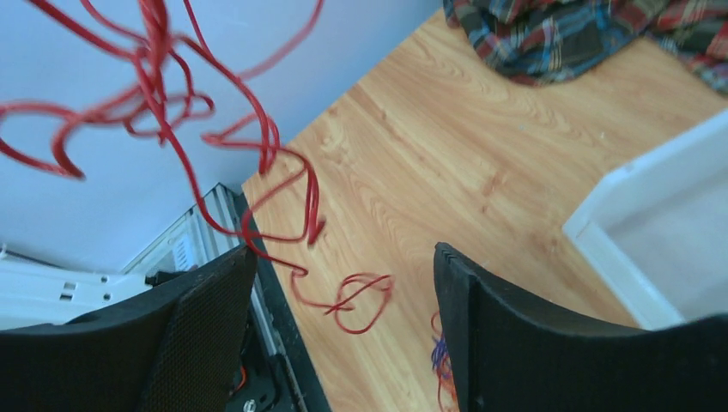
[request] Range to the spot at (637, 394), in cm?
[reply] Roughly 4.6 centimeters from the viewpoint.
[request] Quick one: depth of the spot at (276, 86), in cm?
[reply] About 61.3 centimeters.
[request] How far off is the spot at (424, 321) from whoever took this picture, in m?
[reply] Somewhere near 0.377 meters.
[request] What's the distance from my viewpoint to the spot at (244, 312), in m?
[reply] The depth is 0.131 meters.
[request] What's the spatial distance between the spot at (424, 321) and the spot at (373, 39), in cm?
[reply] approx 48.2 centimeters
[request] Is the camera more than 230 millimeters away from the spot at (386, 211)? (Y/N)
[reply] Y
